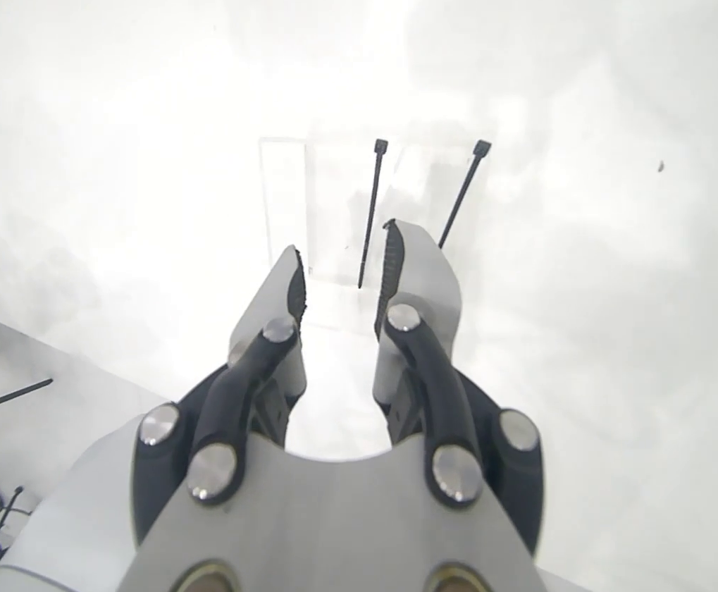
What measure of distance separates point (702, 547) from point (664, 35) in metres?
0.292

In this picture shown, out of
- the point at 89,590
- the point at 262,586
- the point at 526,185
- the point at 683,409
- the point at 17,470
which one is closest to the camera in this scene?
the point at 262,586

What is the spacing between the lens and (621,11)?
0.100 meters

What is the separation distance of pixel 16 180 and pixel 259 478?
1.096ft

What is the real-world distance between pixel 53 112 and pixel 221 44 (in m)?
0.144

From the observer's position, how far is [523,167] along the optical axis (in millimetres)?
136

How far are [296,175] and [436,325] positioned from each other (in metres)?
0.124

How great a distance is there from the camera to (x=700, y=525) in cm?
20.9

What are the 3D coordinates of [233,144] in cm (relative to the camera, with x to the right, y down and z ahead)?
(-7.4, -9.0, 17.3)

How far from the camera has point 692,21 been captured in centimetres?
9.6

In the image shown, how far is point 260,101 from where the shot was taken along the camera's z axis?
0.509ft

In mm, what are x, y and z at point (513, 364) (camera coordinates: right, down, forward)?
(91, 38, 192)

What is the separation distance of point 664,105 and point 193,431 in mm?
190

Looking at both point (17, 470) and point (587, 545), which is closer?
point (587, 545)

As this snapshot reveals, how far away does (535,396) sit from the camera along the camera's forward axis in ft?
0.649

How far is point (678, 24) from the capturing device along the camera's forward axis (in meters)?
0.097

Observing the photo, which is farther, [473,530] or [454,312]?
[454,312]

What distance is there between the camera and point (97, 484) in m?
0.455

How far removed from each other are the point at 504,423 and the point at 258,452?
5.2 cm

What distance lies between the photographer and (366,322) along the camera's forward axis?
0.210 meters

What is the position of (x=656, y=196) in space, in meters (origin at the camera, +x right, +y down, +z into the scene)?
(0.128, -0.044, 0.128)

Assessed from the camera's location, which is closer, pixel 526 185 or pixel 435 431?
pixel 435 431

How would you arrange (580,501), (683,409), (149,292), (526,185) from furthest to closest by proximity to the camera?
(149,292) → (580,501) → (683,409) → (526,185)
